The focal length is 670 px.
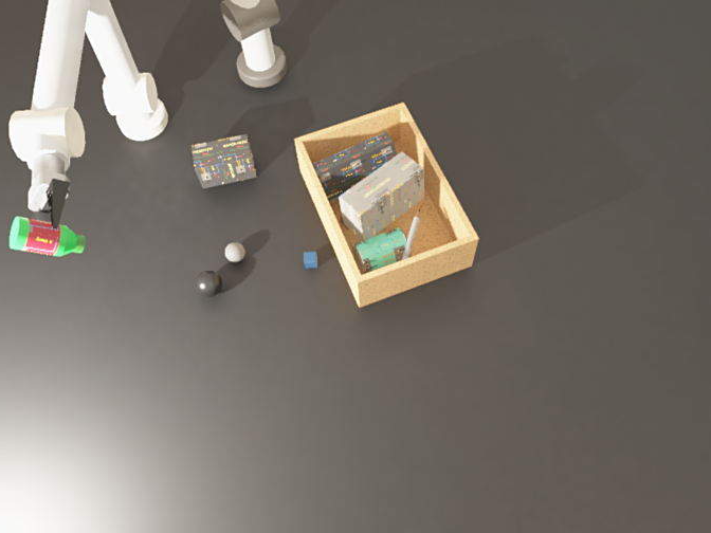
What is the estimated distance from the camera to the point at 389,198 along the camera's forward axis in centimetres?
135.4

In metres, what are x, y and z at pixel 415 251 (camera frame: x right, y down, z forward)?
(0.130, -0.034, 1.466)

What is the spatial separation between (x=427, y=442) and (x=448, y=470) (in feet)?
0.203

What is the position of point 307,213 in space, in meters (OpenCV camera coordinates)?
(-0.110, -0.122, 1.525)

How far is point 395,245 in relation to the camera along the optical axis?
1.393 metres

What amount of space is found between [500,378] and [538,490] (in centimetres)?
21.8

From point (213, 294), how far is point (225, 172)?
11.87 inches

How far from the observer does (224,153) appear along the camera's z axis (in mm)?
1513

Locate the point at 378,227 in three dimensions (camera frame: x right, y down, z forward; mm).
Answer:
(47, -81, 1399)

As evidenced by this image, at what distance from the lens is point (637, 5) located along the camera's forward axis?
5.835 feet

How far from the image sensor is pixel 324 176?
4.700ft

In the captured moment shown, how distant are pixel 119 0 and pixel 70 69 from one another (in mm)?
756

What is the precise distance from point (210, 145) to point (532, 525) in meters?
1.037

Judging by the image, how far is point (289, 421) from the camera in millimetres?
1308

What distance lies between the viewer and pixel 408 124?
1.483 metres

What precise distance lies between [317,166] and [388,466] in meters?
0.636

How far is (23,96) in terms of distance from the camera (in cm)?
171.9

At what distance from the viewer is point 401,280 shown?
1.376 m

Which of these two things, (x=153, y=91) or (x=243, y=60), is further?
(x=243, y=60)
